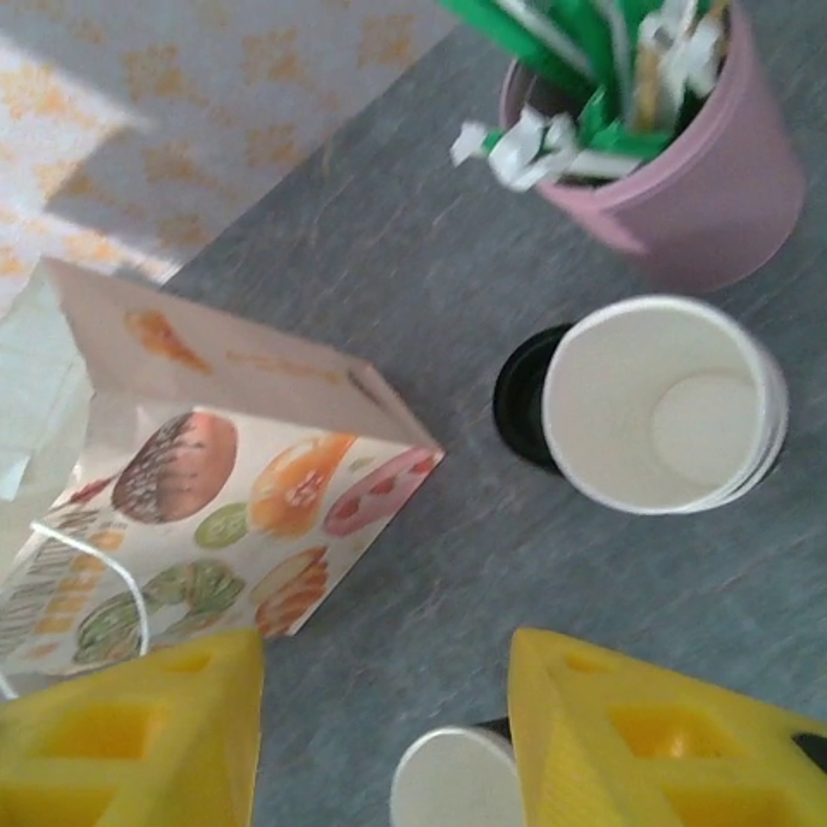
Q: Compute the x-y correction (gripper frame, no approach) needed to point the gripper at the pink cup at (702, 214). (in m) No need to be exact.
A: Right by 0.15 m / up by 0.02 m
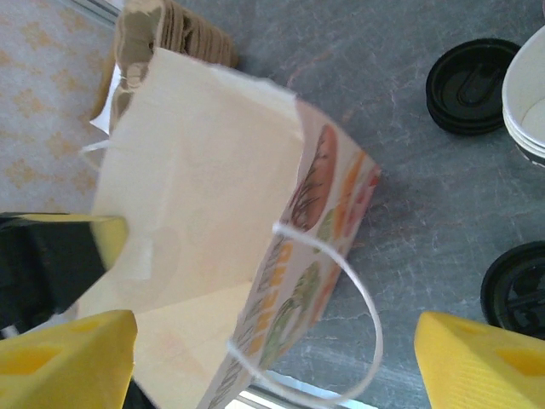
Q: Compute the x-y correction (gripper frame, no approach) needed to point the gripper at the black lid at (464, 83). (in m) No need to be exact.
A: Right by 0.19 m / up by 0.03 m
